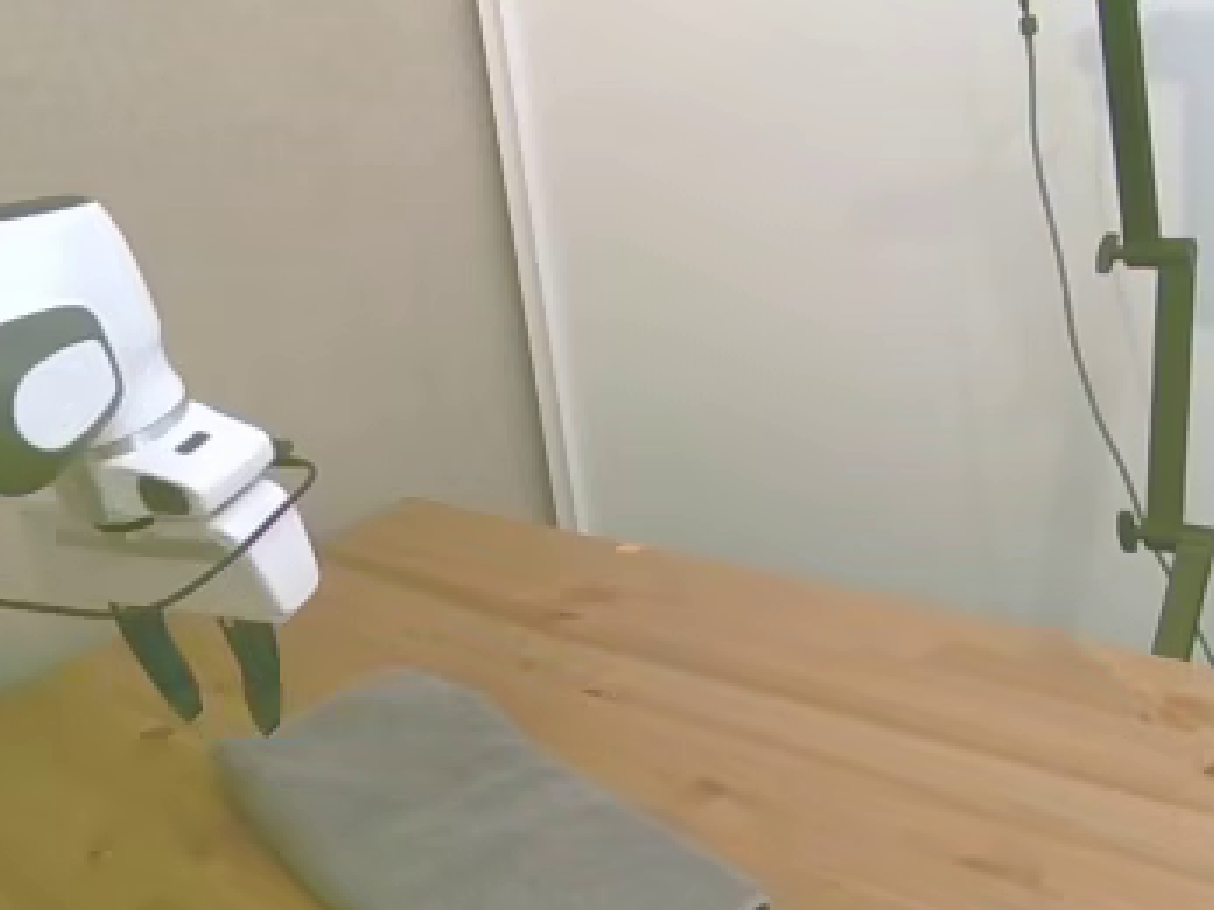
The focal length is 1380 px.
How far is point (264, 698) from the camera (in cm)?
82.6
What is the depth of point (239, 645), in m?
0.803
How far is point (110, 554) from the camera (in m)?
0.810
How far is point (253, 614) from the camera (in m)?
0.770
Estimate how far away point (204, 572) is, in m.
0.774
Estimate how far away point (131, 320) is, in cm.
73.6
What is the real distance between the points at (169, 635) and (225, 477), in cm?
17.5
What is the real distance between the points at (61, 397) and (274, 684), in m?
0.251
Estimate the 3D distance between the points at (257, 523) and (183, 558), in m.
0.061
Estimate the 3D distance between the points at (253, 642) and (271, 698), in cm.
4.7
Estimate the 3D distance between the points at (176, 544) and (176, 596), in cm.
3.8
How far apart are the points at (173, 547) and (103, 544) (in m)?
0.060
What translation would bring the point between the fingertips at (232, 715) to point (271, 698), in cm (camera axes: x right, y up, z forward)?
3.1, 1.8, -2.9
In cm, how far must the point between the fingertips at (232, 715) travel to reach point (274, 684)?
5.1
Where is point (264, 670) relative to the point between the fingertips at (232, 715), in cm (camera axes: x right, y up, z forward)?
3.0, 3.8, -4.0
